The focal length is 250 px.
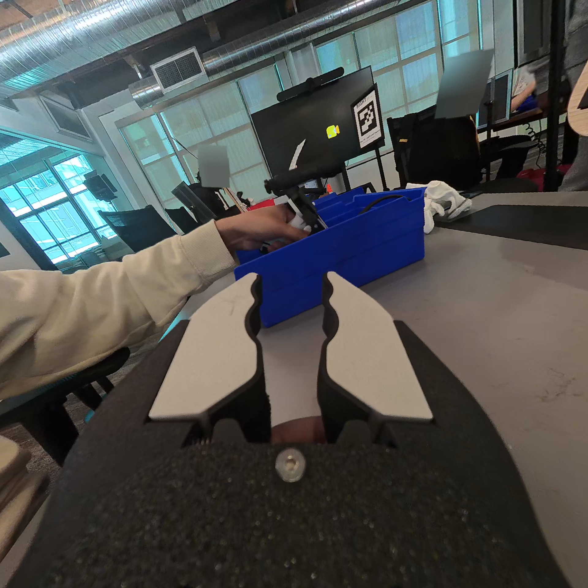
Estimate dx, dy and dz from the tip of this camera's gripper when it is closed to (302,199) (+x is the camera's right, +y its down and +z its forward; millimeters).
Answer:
(14, -141, 250)

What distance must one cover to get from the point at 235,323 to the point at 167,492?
52 millimetres

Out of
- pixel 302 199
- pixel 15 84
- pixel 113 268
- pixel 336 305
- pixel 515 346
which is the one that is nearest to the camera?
pixel 336 305

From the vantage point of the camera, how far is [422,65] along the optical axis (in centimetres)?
459.8

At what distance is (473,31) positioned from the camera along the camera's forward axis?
14.694ft

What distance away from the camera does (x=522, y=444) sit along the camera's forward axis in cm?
13.5

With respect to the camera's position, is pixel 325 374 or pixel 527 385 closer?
pixel 325 374

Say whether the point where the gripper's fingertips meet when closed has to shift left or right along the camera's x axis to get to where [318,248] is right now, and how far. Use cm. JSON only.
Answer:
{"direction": "right", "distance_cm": 3.3}

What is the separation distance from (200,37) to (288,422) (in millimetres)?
5431

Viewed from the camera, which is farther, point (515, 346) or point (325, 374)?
point (515, 346)

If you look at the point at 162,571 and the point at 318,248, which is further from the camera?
the point at 318,248

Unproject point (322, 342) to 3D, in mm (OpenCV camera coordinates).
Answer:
(33, 56, 285)

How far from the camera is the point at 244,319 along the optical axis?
0.304 ft

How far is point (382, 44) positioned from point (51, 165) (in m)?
6.00

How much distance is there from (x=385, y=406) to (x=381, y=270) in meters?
0.33

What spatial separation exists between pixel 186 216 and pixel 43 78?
219.4 centimetres

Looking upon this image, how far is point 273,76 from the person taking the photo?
14.436 feet

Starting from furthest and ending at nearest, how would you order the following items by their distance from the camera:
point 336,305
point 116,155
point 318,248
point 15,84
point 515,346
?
point 116,155 → point 15,84 → point 318,248 → point 515,346 → point 336,305

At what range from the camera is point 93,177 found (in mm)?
3048

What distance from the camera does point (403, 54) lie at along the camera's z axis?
14.773 ft

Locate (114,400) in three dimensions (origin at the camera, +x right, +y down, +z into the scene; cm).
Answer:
(-4.7, 2.8, 6.5)

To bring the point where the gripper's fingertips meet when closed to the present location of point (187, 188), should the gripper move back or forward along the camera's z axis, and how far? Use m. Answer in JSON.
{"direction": "forward", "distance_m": 1.529}

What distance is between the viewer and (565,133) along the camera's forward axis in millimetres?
1984

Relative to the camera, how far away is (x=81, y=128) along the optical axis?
3.84 metres

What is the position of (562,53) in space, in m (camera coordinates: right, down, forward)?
(0.714, -0.640, 0.656)

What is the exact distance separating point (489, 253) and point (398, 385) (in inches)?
13.94

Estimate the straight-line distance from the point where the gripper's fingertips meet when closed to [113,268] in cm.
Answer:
42.2
